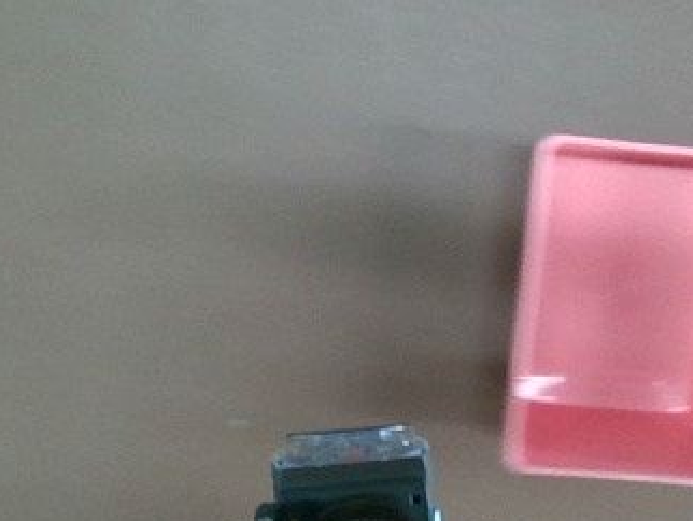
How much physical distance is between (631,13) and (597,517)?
0.25 metres

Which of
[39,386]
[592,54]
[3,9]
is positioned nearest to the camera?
[592,54]

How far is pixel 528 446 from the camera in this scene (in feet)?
1.20

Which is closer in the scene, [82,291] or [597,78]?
[597,78]

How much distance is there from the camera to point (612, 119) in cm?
38.5

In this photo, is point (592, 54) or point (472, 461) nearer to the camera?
point (592, 54)

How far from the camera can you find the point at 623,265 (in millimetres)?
395

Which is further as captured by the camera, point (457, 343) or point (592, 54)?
point (457, 343)

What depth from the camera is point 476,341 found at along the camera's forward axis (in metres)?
0.41

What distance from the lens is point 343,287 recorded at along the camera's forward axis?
413 millimetres

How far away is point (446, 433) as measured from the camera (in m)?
0.42

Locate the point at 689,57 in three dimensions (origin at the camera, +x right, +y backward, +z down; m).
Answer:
(0.161, -0.377, -0.095)

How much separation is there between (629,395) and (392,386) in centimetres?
11.9

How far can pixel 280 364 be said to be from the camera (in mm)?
423

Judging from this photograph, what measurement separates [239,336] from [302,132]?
10.6 centimetres

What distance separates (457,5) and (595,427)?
20.9 cm

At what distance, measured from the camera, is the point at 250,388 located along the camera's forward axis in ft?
1.40

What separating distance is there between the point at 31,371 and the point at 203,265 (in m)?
0.10

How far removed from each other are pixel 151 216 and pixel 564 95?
0.678ft

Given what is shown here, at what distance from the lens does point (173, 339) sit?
42.6 cm

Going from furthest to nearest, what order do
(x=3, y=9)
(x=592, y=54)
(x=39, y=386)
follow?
(x=39, y=386), (x=3, y=9), (x=592, y=54)

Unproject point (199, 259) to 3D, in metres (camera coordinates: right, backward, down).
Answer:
(-0.071, -0.418, 0.000)

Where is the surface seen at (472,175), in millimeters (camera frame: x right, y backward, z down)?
(61, -397, -41)
